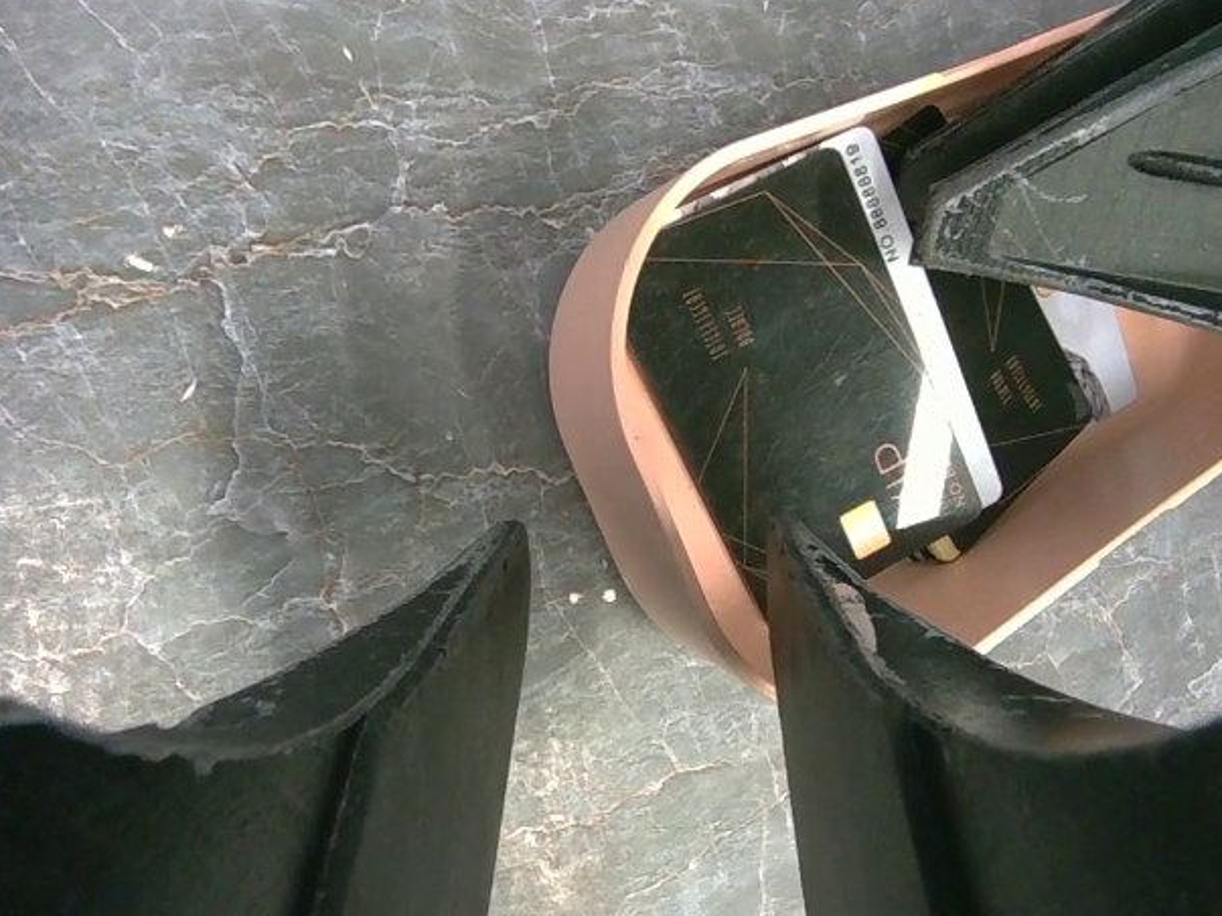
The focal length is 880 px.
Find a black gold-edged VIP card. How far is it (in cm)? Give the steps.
Position in the image: (795, 357)
Endpoints: (729, 196), (897, 558)
Apparent span = √((897 - 729)² + (558 - 196)²) = 399 px
True span ≈ 8.0 cm
Depth = focal length · true span / apparent span = 880 · 8.0 / 399 = 17.6 cm
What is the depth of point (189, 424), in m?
0.146
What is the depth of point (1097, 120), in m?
0.139
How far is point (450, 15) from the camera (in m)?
0.163
